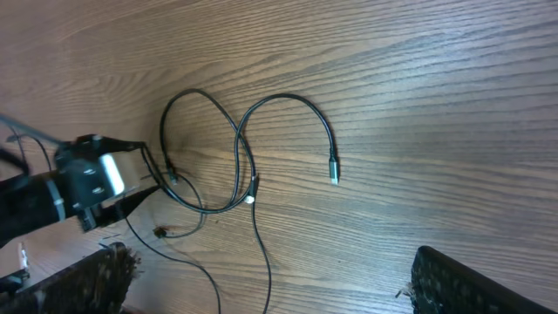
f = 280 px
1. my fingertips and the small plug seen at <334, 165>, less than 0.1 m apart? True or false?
False.
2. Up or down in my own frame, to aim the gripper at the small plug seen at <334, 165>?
Down.
